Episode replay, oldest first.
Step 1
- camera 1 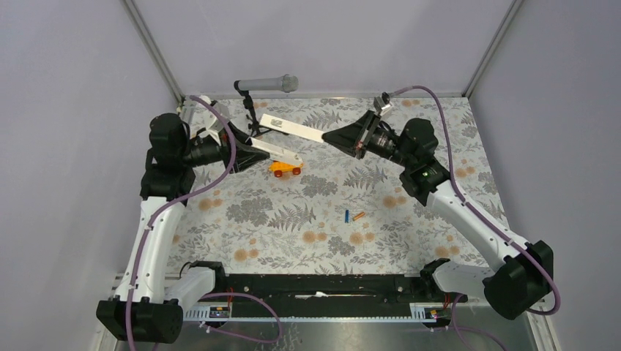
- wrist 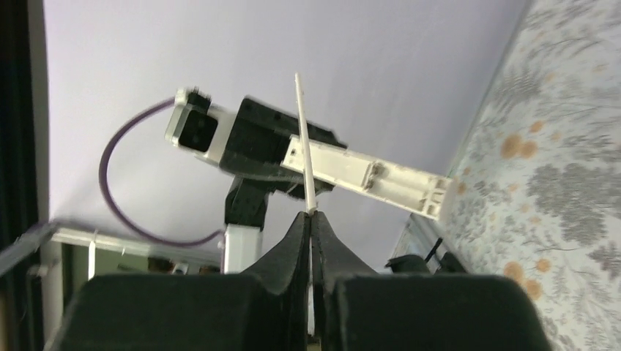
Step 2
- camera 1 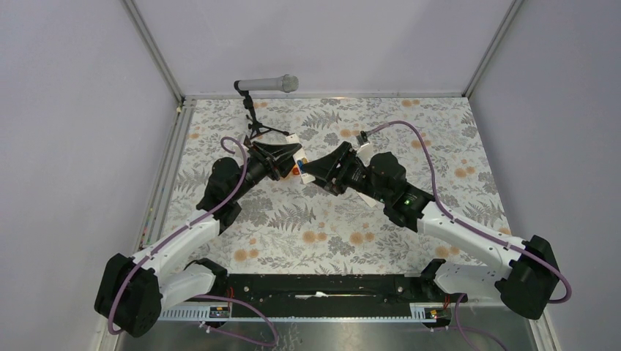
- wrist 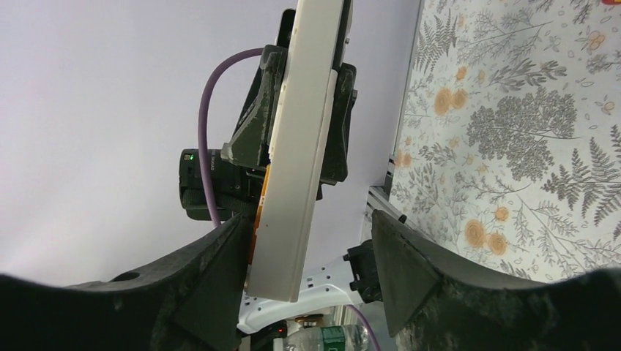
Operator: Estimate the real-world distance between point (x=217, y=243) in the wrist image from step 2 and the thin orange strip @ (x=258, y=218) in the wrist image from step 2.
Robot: 3.2 cm
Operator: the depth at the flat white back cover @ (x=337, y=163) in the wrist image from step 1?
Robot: 26.3 cm
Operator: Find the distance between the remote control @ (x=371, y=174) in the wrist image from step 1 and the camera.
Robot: 24.3 cm
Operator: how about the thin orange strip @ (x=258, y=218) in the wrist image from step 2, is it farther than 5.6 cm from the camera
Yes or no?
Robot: Yes
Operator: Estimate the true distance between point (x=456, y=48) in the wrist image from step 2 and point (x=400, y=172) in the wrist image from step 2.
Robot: 25.5 cm
